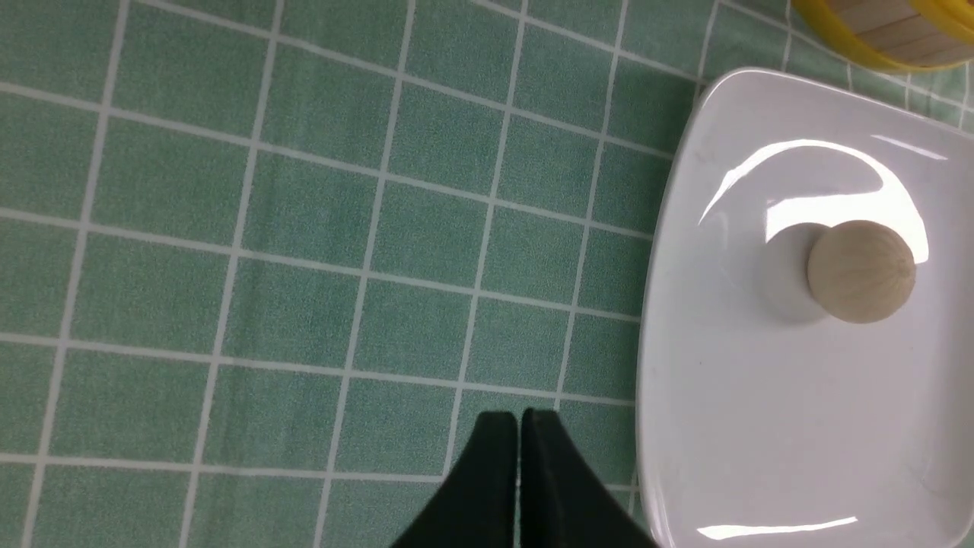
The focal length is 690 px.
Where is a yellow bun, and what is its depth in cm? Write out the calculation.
Location: (861, 257)
Endpoints: (861, 221), (861, 323)
Size in pixels = 323 - 221 = 102 px
Actual size ~ 5.0 cm
Depth = focal length * actual size / size in pixels = 690 * 5.0 / 102 = 33.8 cm
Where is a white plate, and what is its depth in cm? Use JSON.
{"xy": [806, 432], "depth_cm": 35.8}
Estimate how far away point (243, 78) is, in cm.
24.6
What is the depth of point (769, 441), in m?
0.35
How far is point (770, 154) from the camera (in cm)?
34.1
